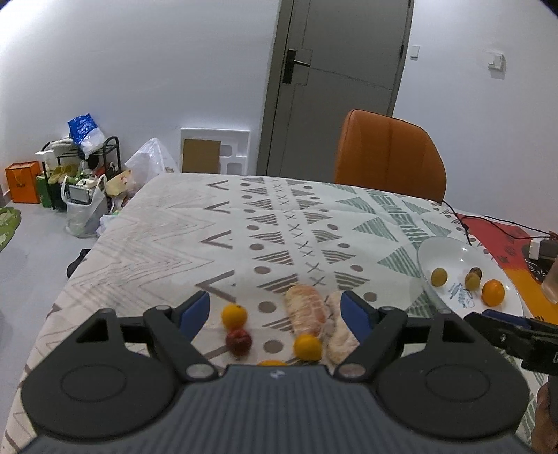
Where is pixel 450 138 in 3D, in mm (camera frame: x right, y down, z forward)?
(895, -489, 1058)

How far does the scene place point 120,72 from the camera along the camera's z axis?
3.978 ft

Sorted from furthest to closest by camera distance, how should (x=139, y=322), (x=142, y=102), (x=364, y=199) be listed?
(x=142, y=102)
(x=364, y=199)
(x=139, y=322)

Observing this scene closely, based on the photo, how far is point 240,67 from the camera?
4.381 feet

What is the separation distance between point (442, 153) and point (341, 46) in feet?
2.978

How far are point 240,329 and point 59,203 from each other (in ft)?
6.552

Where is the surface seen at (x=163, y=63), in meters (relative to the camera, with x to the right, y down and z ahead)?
(-0.701, -1.053, 1.243)

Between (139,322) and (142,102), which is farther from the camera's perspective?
(142,102)

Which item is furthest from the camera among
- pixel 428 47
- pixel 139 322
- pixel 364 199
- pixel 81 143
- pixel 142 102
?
pixel 142 102

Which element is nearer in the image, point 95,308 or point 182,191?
point 95,308

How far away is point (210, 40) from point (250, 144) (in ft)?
2.461

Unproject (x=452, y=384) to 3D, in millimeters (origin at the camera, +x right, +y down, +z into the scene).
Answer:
(44, 38, 46)

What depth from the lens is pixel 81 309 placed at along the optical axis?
0.203 metres

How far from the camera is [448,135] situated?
3.504 feet

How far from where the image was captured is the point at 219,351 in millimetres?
208

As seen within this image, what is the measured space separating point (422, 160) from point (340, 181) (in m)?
0.370

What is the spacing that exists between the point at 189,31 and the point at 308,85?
828mm

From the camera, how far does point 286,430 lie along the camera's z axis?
41 millimetres

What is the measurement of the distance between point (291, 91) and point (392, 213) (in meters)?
1.308

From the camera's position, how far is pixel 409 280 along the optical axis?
320 millimetres

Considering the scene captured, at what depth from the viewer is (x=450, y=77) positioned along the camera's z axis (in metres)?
0.965

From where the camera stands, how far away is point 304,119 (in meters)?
1.568
